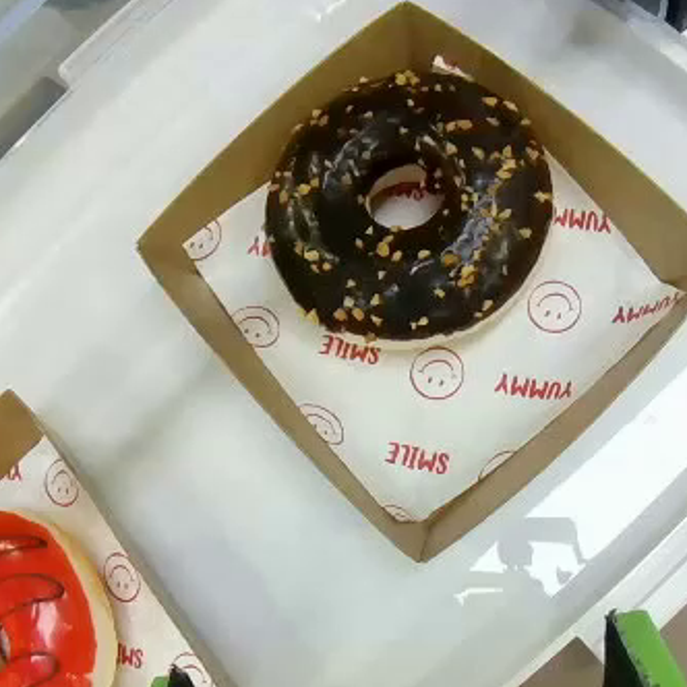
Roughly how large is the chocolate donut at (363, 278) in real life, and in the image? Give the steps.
Physical size ≈ 8.9 cm
Opposite edges: (267, 205), (551, 205)
Size in pixels = 551 - 267 = 284 px
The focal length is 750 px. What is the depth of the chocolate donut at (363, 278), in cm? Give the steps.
Distance from the camera = focal length × physical size / size in pixels = 750 × 8.9 / 284 = 23.5 cm
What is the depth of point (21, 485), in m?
0.27
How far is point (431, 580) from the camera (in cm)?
23.2
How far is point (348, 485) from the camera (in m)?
0.23
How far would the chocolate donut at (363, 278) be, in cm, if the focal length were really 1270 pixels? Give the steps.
Distance from the camera = focal length × physical size / size in pixels = 1270 × 8.9 / 284 = 39.8 cm
